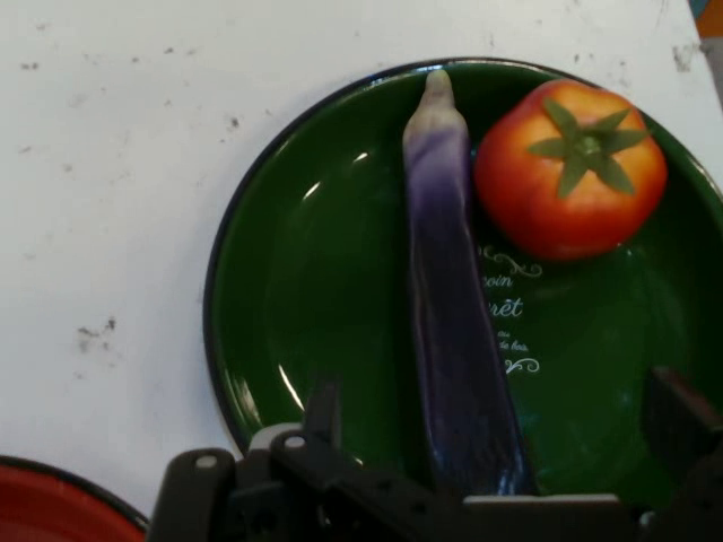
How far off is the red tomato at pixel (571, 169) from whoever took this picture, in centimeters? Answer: 26.4 centimeters
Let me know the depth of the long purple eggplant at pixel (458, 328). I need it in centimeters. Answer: 27.0 centimeters
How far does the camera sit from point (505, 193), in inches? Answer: 11.0 inches
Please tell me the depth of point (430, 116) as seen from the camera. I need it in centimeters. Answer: 30.5 centimeters
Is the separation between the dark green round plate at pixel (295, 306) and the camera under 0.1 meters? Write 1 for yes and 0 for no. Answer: 0
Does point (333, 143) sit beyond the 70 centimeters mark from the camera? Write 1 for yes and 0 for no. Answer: 0
